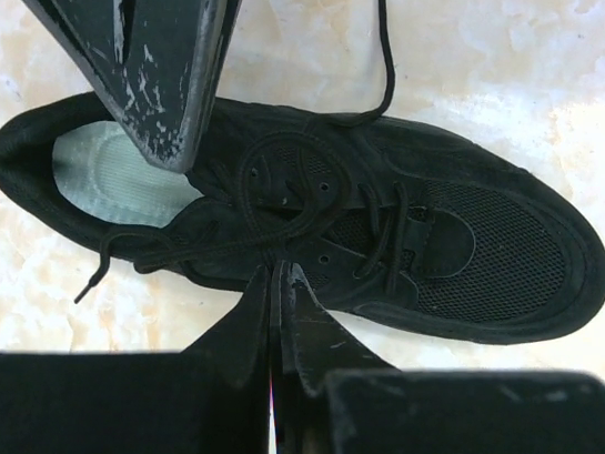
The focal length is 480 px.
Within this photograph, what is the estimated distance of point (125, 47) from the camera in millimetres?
123

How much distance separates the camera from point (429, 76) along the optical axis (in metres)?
0.266

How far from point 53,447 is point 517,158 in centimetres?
26.7

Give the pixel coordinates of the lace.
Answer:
(291, 184)

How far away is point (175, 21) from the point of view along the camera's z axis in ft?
0.384

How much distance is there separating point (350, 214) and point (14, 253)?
251 millimetres

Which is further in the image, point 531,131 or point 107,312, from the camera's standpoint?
point 107,312

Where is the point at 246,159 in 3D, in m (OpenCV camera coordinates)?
(-0.022, -0.027, 0.188)

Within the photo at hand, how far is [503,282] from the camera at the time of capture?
0.197m

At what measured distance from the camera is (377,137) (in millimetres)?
217

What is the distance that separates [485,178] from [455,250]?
0.118 ft

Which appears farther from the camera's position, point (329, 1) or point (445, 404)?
point (329, 1)

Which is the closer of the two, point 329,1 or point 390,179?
point 390,179

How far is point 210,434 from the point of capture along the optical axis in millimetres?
35

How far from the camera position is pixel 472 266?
0.642ft

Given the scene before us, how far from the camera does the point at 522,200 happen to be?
0.204 m

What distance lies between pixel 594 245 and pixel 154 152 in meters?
0.177

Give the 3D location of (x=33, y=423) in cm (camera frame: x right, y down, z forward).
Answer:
(-1.7, 1.3, 3.0)
